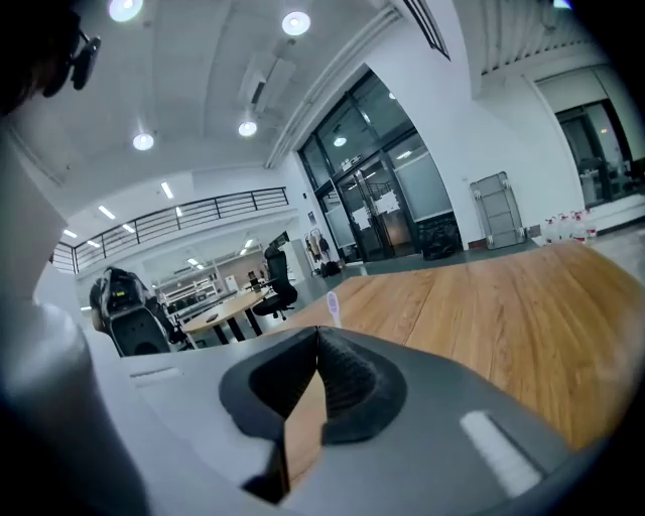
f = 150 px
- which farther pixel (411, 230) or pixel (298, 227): pixel (298, 227)
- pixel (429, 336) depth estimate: 0.2 meters
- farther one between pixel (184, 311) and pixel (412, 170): pixel (184, 311)
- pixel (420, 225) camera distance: 2.7 meters
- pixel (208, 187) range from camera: 3.8 meters
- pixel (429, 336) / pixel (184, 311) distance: 4.9 meters
